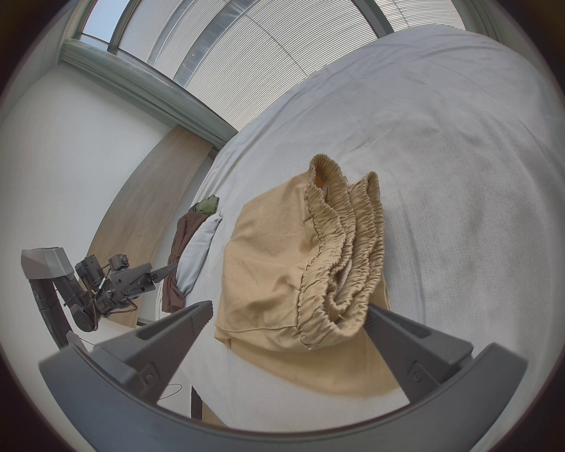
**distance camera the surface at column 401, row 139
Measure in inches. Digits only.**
5.8

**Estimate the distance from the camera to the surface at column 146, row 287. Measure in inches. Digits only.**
9.6

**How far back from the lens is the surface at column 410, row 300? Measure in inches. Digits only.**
3.7

